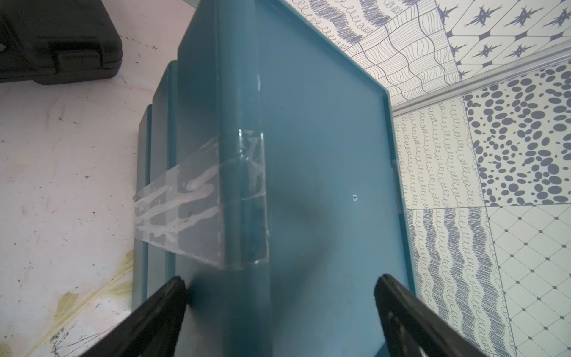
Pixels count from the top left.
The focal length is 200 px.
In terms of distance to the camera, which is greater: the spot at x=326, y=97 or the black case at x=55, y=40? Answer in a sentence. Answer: Comparing how far the spot at x=326, y=97 and the black case at x=55, y=40 are from the camera, the farther is the black case at x=55, y=40.
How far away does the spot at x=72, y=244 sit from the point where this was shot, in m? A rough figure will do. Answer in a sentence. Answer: From the lens, the spot at x=72, y=244 is about 0.20 m away.
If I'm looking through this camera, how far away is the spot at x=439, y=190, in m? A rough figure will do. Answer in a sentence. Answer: From where the picture was taken, the spot at x=439, y=190 is about 0.64 m away.
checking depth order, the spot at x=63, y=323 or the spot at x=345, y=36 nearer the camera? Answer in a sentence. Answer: Between the spot at x=63, y=323 and the spot at x=345, y=36, the one more in the foreground is the spot at x=63, y=323.
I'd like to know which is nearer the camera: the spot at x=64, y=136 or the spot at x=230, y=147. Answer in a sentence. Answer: Weighing the spot at x=64, y=136 against the spot at x=230, y=147 for camera distance, the nearer is the spot at x=230, y=147.
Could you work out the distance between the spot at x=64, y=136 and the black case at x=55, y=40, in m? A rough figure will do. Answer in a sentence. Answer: The actual distance between the spot at x=64, y=136 and the black case at x=55, y=40 is close to 0.09 m.
